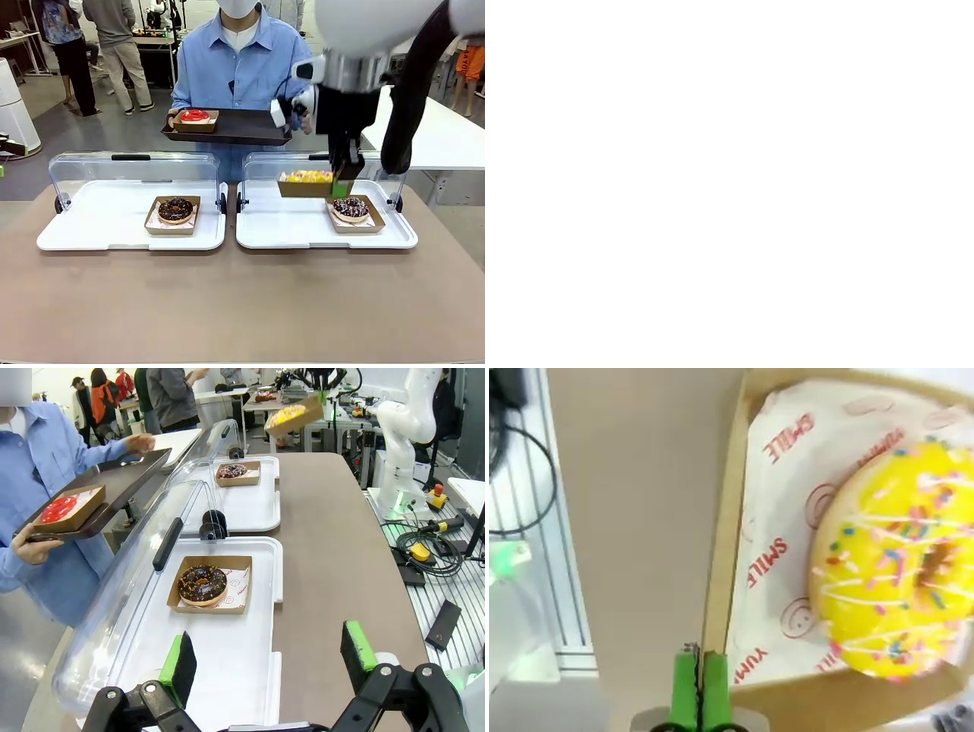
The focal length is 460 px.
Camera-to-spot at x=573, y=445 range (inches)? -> 15.3 inches
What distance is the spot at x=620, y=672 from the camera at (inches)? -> 19.3 inches
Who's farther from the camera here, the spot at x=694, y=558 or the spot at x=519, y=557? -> the spot at x=519, y=557
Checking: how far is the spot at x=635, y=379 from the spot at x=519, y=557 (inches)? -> 13.1 inches
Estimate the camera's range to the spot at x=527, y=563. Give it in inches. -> 23.1 inches
